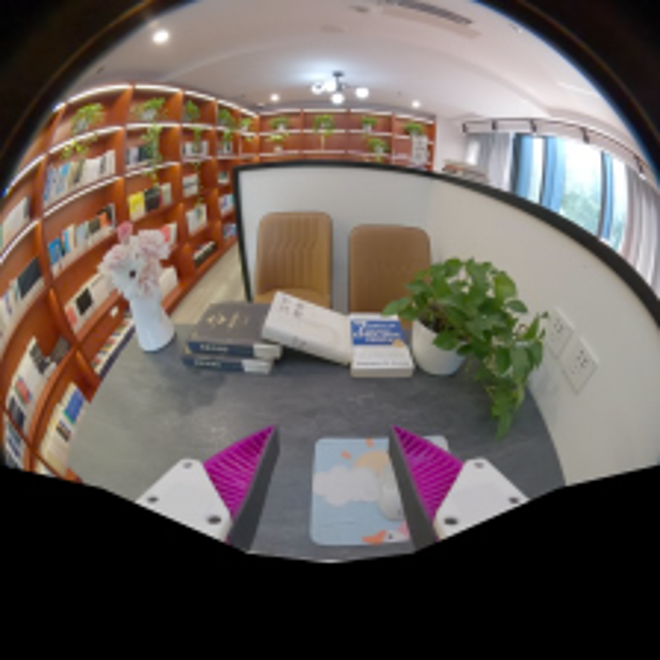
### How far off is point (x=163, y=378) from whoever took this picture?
0.54 meters.

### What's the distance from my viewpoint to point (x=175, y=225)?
2.07 meters.

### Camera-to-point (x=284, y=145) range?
3.63 meters.

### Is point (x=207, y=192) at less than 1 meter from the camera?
No.

